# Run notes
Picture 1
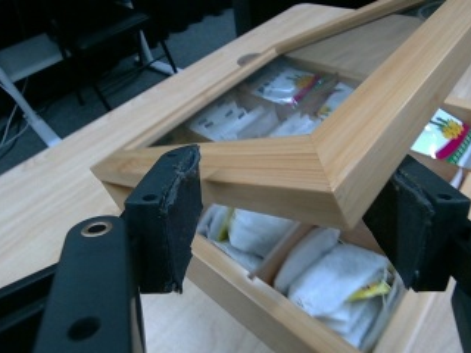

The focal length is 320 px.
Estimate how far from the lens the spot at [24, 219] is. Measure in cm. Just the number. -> 34.9
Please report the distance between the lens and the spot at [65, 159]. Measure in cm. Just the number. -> 41.3
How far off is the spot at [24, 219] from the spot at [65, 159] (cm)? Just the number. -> 9.3
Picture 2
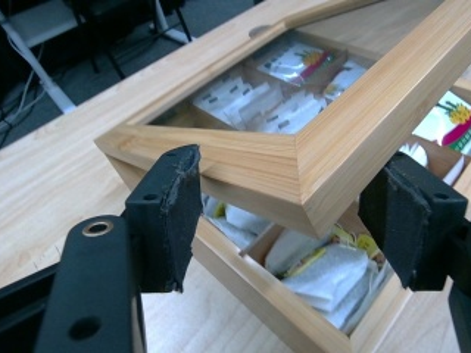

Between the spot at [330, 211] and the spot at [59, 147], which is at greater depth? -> spot at [59, 147]
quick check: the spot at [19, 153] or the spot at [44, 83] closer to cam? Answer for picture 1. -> spot at [19, 153]
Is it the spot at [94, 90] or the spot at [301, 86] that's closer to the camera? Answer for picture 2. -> spot at [301, 86]
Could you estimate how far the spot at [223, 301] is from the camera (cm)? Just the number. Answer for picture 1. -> 22.3
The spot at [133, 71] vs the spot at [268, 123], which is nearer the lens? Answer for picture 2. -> spot at [268, 123]
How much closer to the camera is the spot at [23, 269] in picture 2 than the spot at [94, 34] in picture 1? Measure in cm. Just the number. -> 122.2
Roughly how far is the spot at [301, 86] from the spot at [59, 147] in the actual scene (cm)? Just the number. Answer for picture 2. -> 30.0
